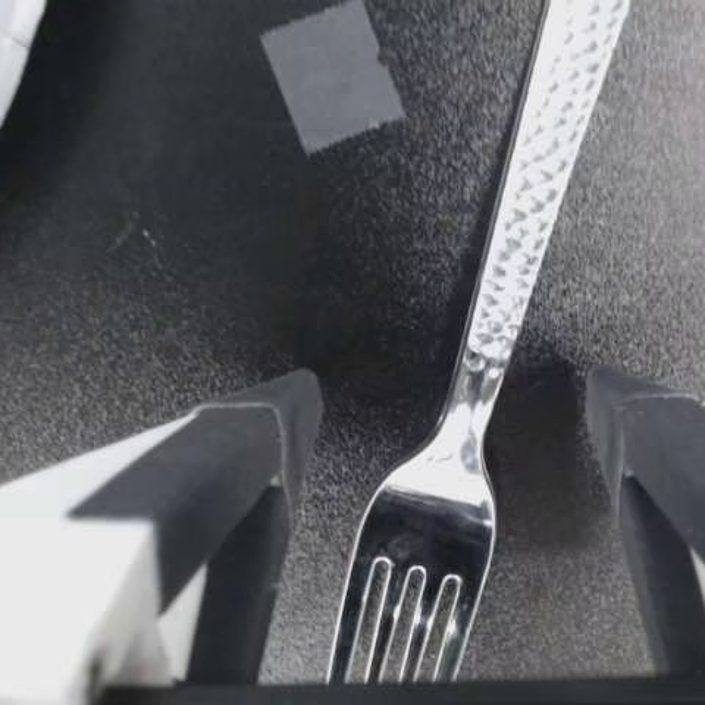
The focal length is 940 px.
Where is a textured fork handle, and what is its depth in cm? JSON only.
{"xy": [579, 30], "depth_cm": 15.7}
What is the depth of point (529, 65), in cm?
15.9
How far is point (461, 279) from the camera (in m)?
0.166
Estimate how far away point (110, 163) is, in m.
0.159
